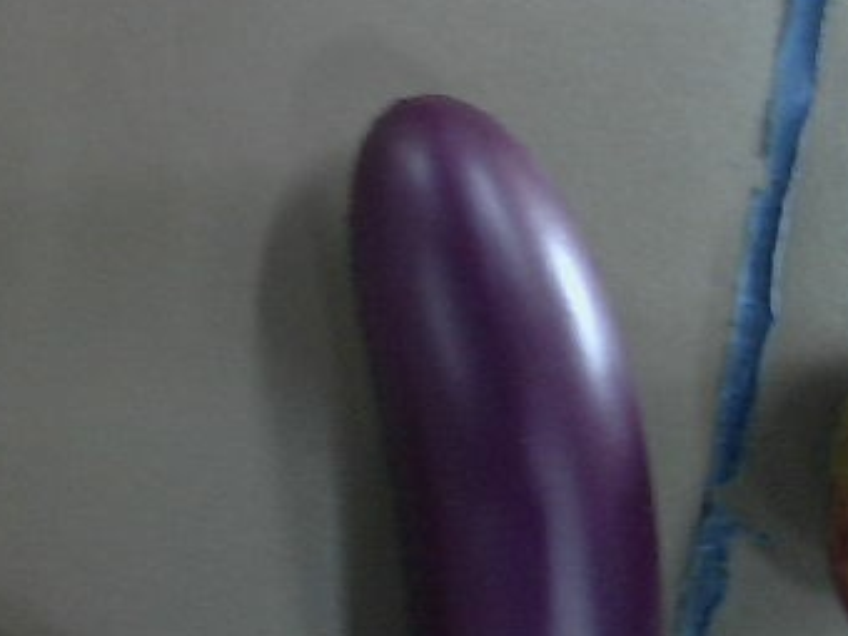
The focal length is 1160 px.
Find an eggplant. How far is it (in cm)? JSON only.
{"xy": [505, 390], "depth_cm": 18.4}
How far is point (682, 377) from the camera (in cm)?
22.1
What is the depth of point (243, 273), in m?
0.205
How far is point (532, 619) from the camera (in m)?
0.183
